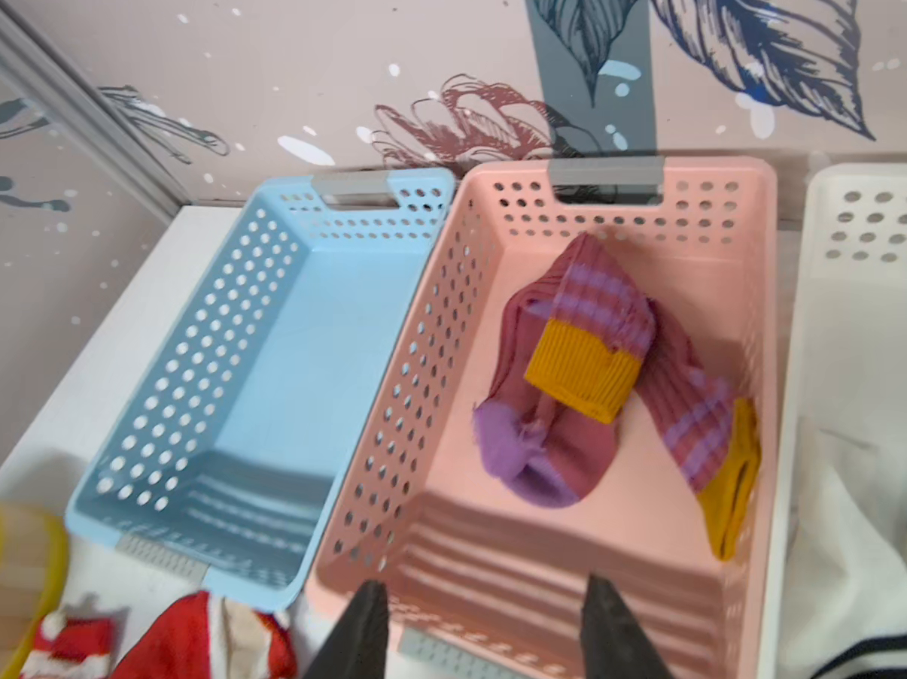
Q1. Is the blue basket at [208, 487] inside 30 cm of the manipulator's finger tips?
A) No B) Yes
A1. A

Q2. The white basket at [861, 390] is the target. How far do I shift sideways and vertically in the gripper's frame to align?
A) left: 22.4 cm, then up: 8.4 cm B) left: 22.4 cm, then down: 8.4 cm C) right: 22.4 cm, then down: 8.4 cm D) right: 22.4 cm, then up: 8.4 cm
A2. C

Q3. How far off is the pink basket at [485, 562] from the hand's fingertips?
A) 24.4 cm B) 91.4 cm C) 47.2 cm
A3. A

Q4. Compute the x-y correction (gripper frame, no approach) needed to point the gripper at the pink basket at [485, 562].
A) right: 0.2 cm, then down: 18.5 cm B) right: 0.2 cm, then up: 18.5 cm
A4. A

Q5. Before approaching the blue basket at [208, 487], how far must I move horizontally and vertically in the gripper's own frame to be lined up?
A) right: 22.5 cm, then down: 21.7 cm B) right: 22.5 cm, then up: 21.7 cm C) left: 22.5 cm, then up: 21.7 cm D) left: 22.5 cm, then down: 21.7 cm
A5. D

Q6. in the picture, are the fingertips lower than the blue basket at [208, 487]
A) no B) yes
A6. B

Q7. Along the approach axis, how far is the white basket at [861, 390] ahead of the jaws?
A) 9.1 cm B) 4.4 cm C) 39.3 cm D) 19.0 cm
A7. D

